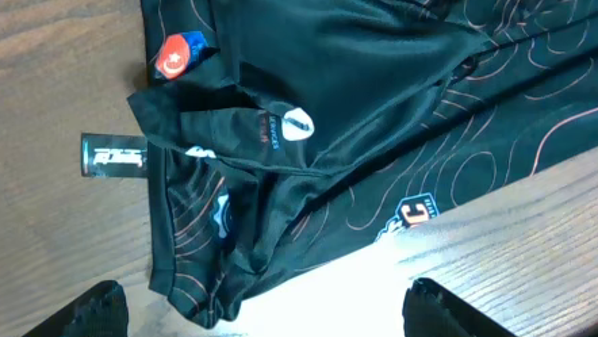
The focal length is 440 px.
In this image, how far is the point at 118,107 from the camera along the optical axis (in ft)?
0.982

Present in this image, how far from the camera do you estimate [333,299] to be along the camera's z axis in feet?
1.144

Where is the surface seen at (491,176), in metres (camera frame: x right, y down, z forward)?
(0.144, 0.006, 0.342)

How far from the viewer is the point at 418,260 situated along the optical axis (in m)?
0.354

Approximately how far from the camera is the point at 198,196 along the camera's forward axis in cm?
31.5

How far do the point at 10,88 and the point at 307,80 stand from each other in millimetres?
206

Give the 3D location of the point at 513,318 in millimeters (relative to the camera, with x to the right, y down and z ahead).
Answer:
(173, 122, 375)

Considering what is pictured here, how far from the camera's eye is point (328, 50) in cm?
30.0

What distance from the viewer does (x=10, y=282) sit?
307 mm

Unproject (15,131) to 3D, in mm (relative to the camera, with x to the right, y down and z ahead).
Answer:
(-198, -25, 291)

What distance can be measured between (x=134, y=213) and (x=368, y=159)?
17.4 cm

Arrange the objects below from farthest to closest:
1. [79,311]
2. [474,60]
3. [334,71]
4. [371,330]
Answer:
[371,330], [474,60], [334,71], [79,311]

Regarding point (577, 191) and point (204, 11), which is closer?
point (204, 11)

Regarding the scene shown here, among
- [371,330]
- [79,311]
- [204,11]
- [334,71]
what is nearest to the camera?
[79,311]

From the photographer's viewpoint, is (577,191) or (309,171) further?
(577,191)

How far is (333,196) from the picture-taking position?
0.320m

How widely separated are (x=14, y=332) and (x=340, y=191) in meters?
0.262

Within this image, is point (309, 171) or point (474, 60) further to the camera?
point (474, 60)

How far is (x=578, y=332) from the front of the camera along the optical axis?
0.386 meters

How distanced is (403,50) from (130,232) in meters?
0.232

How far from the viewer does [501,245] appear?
0.363 metres

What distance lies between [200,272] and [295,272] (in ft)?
0.229

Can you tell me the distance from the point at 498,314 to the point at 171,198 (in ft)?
0.910
